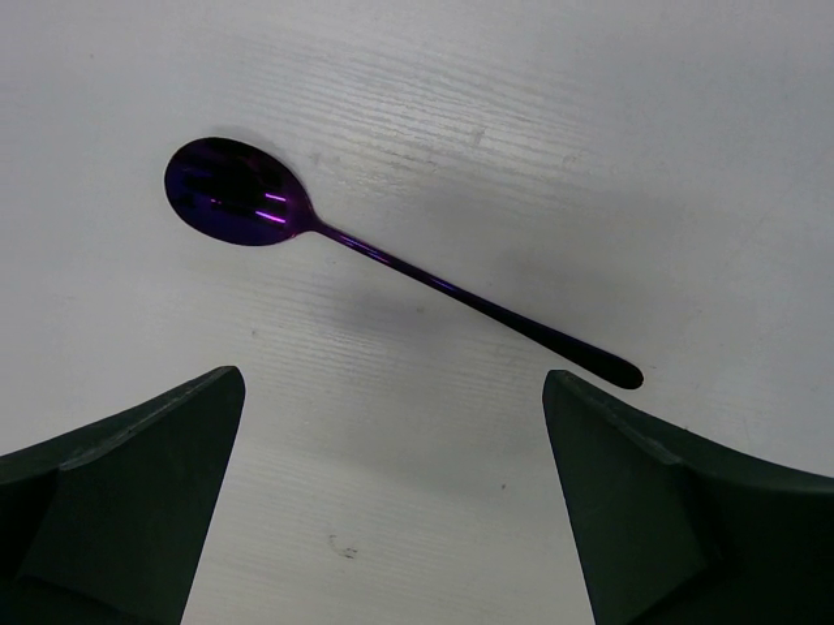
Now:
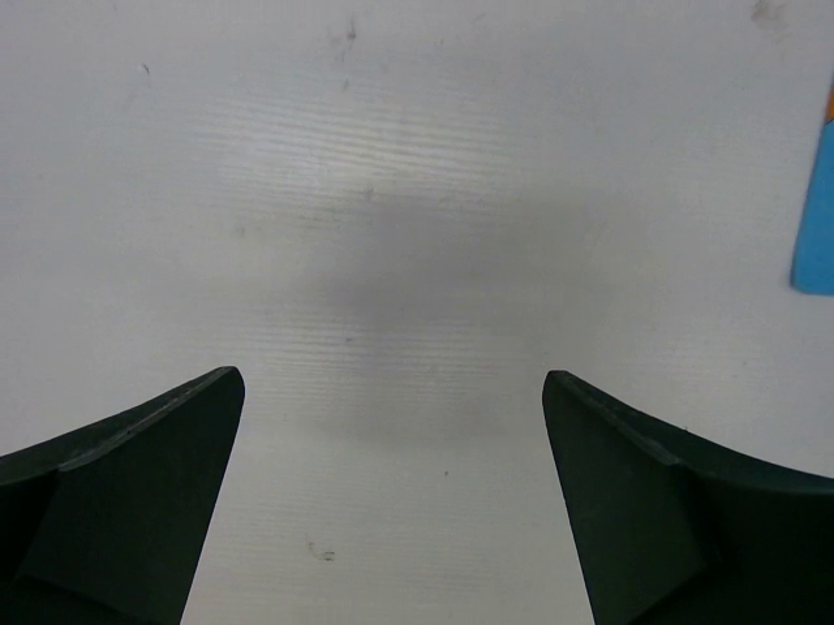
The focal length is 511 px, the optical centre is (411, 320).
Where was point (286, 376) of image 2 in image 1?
[338, 341]
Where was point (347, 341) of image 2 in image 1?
[417, 312]
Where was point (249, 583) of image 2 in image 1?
[255, 565]
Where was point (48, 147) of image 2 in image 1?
[106, 19]
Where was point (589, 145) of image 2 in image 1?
[770, 115]
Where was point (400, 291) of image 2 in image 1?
[493, 261]
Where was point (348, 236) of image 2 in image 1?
[443, 184]
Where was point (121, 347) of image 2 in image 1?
[155, 273]
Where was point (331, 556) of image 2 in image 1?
[353, 554]
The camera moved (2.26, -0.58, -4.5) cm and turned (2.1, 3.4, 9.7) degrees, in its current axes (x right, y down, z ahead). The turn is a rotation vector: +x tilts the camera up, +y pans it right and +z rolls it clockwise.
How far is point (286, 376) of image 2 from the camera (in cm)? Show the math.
Match in image 1: (338, 341)
Lens distortion: small
With the camera's turn undone = (338, 341) rotated by (-2.1, -3.4, -9.7) degrees = (313, 375)
Disparity in x = 313 - 286 = 27 px
Pixels from centre = 313 - 411 = -98 px
Depth = (focal length * move right - pixels from centre * move ahead) / disparity = (511 * 2.26 - (-98) * (-4.5)) / 27 = (1154.86 - 441) / 27 = 713.86 / 27 = 26.4 cm
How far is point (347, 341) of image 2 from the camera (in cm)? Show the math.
Match in image 1: (417, 312)
Lens distortion: small
With the camera's turn undone = (417, 312) rotated by (-2.1, -3.4, -9.7) degrees = (387, 332)
Disparity in x = 387 - 347 = 40 px
Pixels from centre = 387 - 411 = -24 px
Depth = (focal length * move right - pixels from centre * move ahead) / disparity = (511 * 2.26 - (-24) * (-4.5)) / 40 = (1154.86 - 108) / 40 = 1046.86 / 40 = 26.2 cm
